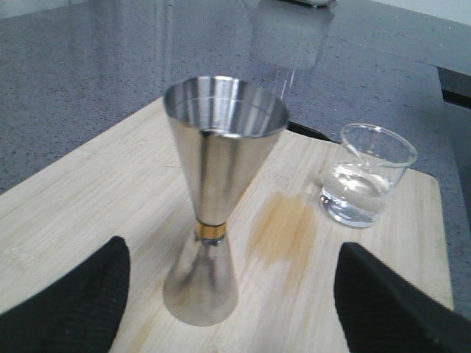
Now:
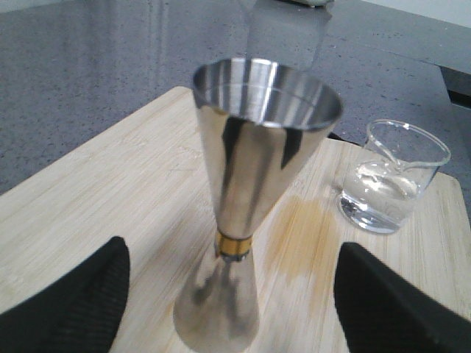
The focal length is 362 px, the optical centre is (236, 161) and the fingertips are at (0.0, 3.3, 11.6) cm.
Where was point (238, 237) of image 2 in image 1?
[212, 223]
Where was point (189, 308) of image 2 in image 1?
[175, 284]
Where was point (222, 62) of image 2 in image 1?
[189, 81]
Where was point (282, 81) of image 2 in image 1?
[243, 94]
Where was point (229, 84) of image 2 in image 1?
[197, 98]
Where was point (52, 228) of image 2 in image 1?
[58, 216]
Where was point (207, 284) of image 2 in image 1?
[189, 264]
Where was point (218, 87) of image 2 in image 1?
[187, 101]
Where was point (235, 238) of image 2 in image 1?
[211, 225]
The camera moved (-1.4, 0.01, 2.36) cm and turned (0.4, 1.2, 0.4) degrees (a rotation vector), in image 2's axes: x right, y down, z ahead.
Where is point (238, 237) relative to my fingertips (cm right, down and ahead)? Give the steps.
Same point in image 1: (212, 223)
Lens distortion: small
With the camera's turn undone = (212, 223) rotated by (-0.4, -1.2, -0.4) degrees = (205, 226)
Parallax in x = 205 − 238 = -33 px
Pixels from centre = 205 − 236 = -31 px
Depth = (focal length × move right − pixels from centre × move ahead) ÷ parallax = (362 × (-1.4) − (-31) × 2.36) ÷ (-33) = (-506.8 − (-73.16)) ÷ (-33) = -433.64 ÷ (-33) = 13.1 cm
Right of the camera = (x − centre x) × depth ÷ focal length = (238 − 236) × 13.1 ÷ 362 = 0.1 cm
Down from the camera = (y − centre y) × depth ÷ focal length = (237 − 161) × 13.1 ÷ 362 = 2.8 cm
Offset = (right, down, depth) − fingertips = (0.1, 2.8, 13.1) − (0.0, 3.3, 11.6) = (0.1, -0.5, 1.5) cm
Would closing now pinch that exact spot? no
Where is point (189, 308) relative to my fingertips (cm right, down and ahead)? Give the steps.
Same point in image 1: (175, 284)
Lens distortion: small
With the camera's turn undone = (175, 284) rotated by (-0.4, -1.2, -0.4) degrees = (168, 288)
Parallax in x = 168 − 189 = -21 px
Pixels from centre = 168 − 236 = -68 px
Depth = (focal length × move right − pixels from centre × move ahead) ÷ parallax = (362 × (-1.4) − (-68) × 2.36) ÷ (-21) = (-506.8 − (-160.48)) ÷ (-21) = -346.32 ÷ (-21) = 16.5 cm
Right of the camera = (x − centre x) × depth ÷ focal length = (189 − 236) × 16.5 ÷ 362 = -2.1 cm
Down from the camera = (y − centre y) × depth ÷ focal length = (308 − 161) × 16.5 ÷ 362 = 6.7 cm
Offset = (right, down, depth) − fingertips = (-2.1, 6.7, 16.5) − (0.0, 3.3, 11.6) = (-2.1, 3.4, 4.9) cm
Would closing now pinch that exact spot? no
